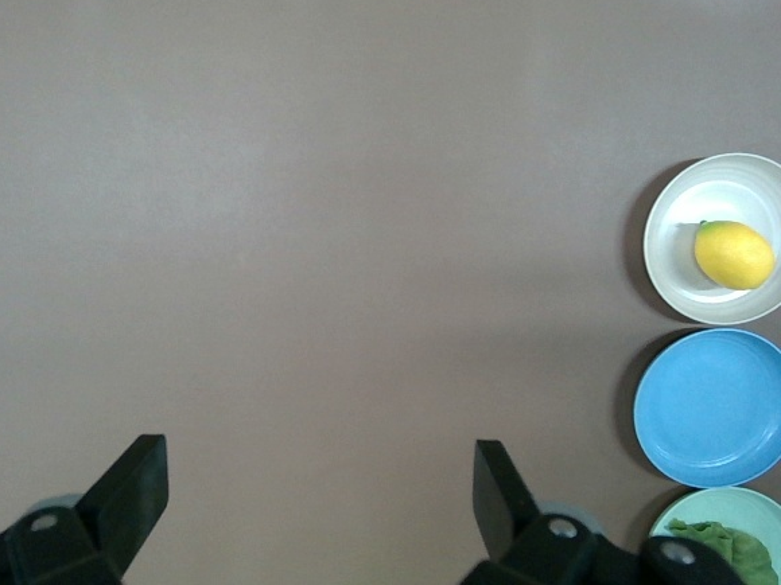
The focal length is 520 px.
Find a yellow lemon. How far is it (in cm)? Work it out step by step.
Pixel: (731, 254)
Endpoints: (734, 222), (734, 289)
Size in the image = 289 - 222 = 67 px
True size ≈ 7.4 cm
Distance from the camera = focal length × true size / size in the image = 520 × 7.4 / 67 = 57.4 cm
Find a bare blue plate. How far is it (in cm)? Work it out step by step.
Pixel: (712, 408)
Endpoints: (706, 330), (706, 487)
Size in the image = 487 - 330 = 157 px
True size ≈ 19.1 cm
Distance from the camera = focal length × true size / size in the image = 520 × 19.1 / 157 = 63.3 cm
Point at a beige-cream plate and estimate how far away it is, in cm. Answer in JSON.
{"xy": [715, 188], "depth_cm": 60.5}
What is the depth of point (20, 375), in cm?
63.4
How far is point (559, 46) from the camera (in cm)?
59.9
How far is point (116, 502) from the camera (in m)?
0.118
